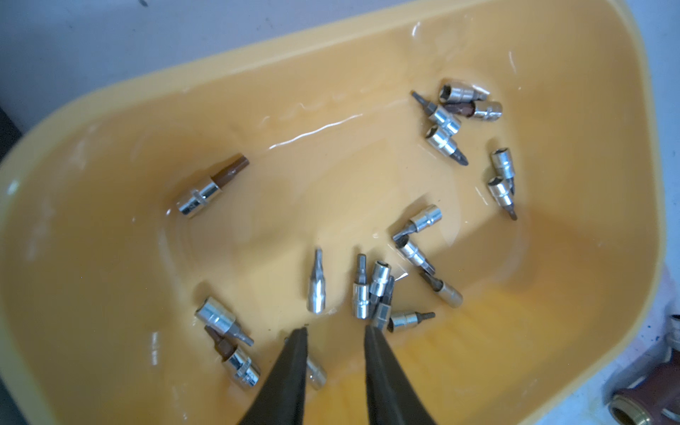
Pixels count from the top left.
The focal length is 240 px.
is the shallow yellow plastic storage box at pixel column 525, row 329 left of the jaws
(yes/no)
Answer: No.
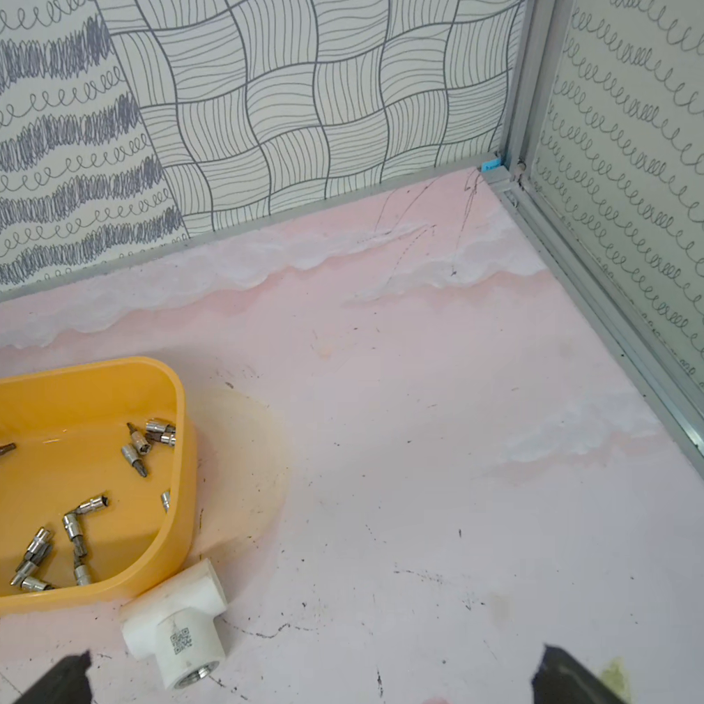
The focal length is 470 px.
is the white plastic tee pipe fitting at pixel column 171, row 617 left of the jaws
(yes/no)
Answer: Yes.
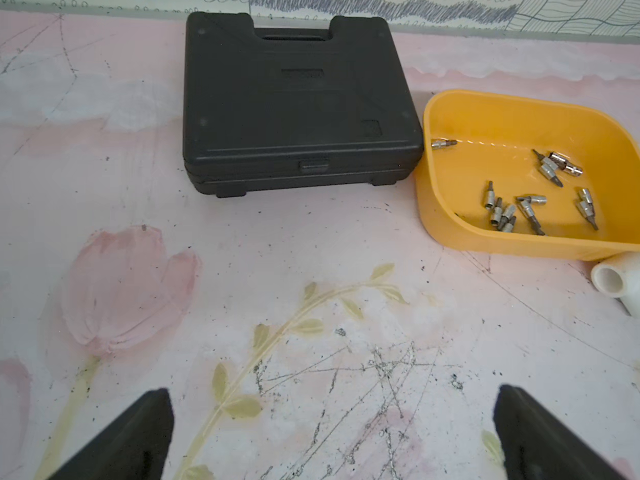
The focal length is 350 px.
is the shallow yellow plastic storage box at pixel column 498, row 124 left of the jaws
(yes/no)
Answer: No.
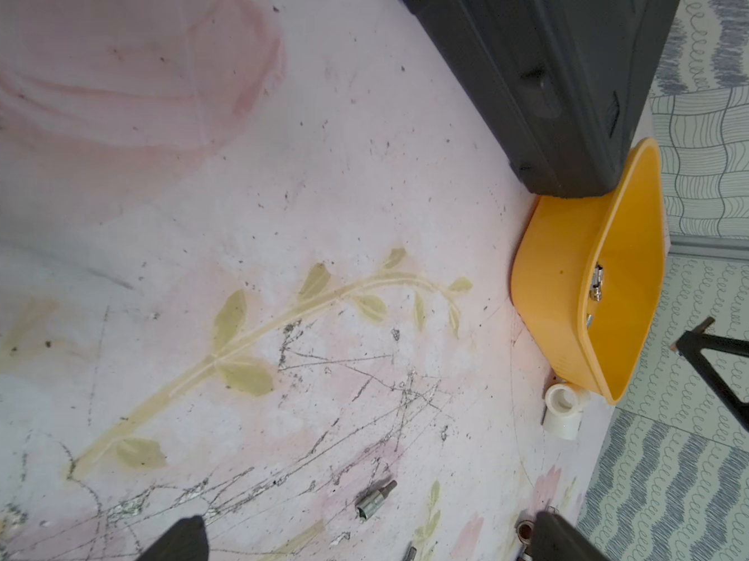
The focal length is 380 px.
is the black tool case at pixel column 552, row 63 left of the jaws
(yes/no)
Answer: No.
